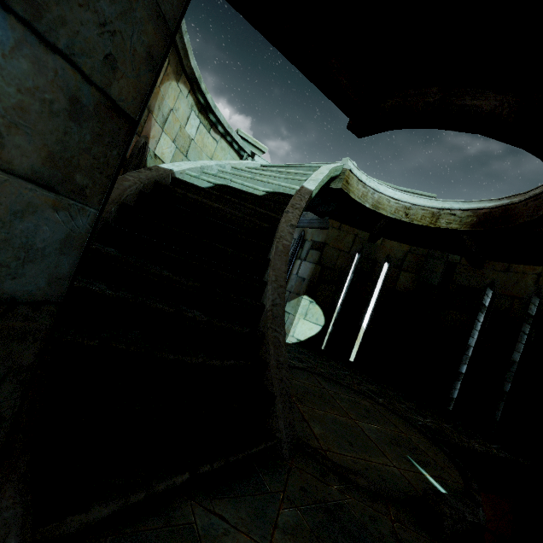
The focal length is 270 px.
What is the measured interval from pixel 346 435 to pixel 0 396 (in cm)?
374

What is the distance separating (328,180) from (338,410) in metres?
4.35

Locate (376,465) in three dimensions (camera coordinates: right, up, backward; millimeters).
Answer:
(1221, -2242, -3157)

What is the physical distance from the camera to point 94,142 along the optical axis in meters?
0.91

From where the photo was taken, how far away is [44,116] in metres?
0.76

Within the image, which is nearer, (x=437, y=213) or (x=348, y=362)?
(x=437, y=213)

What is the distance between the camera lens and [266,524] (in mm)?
1850

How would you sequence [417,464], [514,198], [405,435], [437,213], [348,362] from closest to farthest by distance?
[417,464]
[405,435]
[514,198]
[437,213]
[348,362]

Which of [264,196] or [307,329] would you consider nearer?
[264,196]

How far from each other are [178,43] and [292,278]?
6.89 meters

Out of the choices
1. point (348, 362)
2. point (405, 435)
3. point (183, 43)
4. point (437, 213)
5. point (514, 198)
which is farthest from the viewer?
point (348, 362)

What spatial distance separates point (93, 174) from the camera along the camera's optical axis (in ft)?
3.09

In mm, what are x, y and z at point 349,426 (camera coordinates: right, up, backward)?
(1136, -2241, -3958)

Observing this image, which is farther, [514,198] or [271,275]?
[514,198]

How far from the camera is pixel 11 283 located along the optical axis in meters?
0.82

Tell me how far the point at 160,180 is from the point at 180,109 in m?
1.59

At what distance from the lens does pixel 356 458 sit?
124 inches

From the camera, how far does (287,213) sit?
4.50 meters

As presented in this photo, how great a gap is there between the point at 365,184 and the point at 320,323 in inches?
179

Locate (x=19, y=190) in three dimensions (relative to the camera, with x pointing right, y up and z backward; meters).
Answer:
(-0.70, 0.22, -0.76)

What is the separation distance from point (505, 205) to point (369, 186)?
2407mm

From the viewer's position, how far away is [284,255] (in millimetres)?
3951

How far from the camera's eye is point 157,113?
14.3ft
